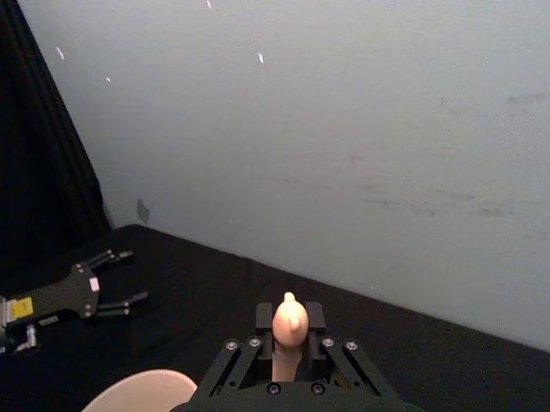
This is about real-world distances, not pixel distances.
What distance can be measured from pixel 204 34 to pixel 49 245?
2.540 ft

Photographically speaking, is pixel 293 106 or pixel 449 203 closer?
pixel 449 203

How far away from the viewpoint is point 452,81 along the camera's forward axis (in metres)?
0.340

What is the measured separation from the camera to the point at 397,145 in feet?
1.316

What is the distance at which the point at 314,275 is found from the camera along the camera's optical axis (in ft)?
1.907

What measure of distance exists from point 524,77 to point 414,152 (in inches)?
4.78

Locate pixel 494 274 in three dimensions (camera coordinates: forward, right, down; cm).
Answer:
(39.3, 26.0, 8.0)

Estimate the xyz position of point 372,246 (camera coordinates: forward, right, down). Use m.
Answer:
(0.484, 0.142, 0.058)

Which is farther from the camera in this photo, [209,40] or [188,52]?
[188,52]

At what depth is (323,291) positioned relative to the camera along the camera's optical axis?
0.538 m

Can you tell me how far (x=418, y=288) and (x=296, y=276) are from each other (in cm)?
20.1

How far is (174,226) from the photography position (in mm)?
804

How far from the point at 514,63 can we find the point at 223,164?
0.435 m

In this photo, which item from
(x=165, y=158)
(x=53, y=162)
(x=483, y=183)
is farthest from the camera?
(x=53, y=162)

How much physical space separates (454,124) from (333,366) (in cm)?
32.0

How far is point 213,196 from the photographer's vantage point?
2.184 feet

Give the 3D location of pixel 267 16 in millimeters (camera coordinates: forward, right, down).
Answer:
(436, -7, -246)

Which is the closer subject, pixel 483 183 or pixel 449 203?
pixel 483 183

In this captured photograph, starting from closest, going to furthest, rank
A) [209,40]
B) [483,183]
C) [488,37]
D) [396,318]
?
[488,37] → [483,183] → [396,318] → [209,40]

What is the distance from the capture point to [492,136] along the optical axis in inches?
13.31

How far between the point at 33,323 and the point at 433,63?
518 millimetres

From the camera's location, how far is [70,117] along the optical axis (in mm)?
910

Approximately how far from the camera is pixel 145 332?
0.518 meters
